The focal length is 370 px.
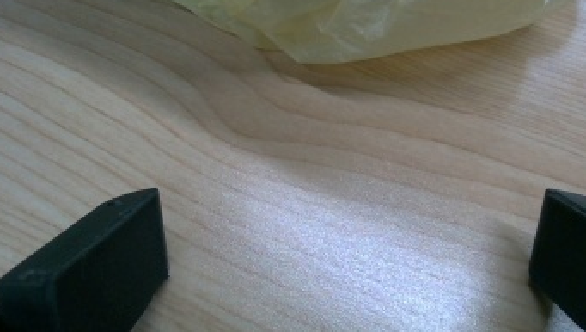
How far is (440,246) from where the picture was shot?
0.320 feet

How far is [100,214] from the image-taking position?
7.3 cm

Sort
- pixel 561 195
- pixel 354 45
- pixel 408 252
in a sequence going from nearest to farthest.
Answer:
pixel 561 195
pixel 408 252
pixel 354 45

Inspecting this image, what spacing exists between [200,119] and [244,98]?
0.052 ft

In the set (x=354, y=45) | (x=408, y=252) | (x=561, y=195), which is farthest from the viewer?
(x=354, y=45)

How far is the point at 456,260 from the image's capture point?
96 mm

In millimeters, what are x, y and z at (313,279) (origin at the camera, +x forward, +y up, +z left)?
(96, -29, -5)

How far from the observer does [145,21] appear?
0.14 meters

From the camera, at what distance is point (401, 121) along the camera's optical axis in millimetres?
117

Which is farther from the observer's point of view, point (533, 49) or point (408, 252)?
point (533, 49)

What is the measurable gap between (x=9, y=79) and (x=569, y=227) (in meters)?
0.17

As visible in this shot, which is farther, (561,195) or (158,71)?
(158,71)

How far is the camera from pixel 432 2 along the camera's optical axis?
0.352 feet

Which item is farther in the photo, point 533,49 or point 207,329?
point 533,49

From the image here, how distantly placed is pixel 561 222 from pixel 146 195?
0.09 metres

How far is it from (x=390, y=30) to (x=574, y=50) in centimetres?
7.1

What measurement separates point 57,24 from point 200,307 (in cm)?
12.0

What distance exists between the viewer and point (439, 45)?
12.2 centimetres

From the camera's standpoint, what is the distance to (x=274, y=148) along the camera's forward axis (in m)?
0.12

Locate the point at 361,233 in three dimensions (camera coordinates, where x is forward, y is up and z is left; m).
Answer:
(0.101, -0.018, -0.019)

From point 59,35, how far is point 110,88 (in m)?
0.04

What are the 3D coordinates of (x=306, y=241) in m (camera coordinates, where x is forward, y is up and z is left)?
(0.101, -0.021, -0.004)

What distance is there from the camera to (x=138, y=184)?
0.366 feet
